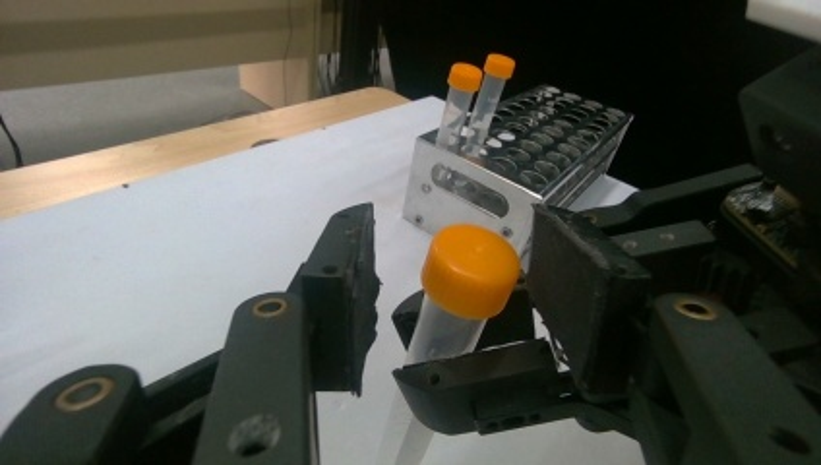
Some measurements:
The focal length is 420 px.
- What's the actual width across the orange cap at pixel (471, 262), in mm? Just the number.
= 20
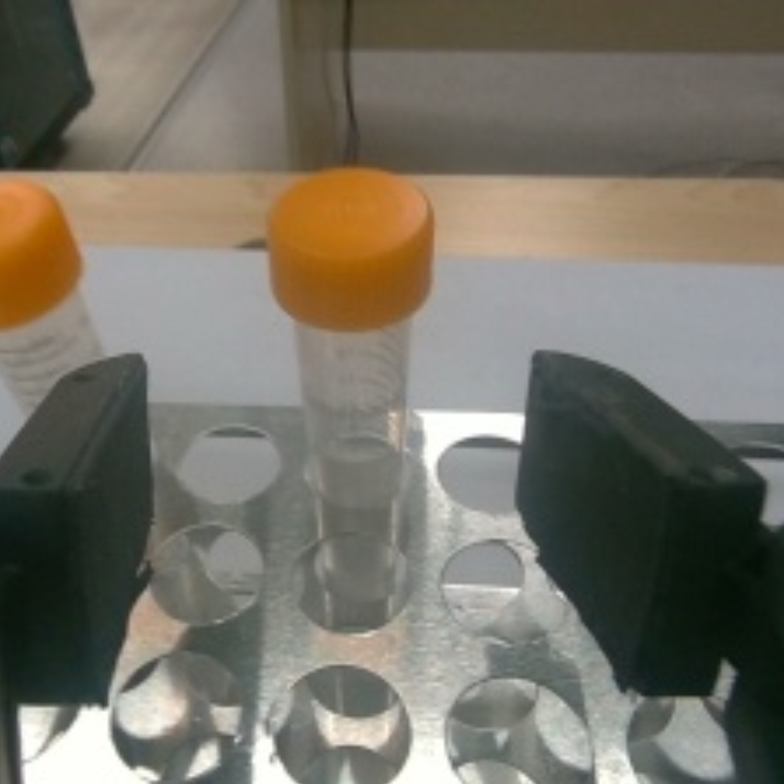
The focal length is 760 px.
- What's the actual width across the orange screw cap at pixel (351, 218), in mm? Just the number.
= 19
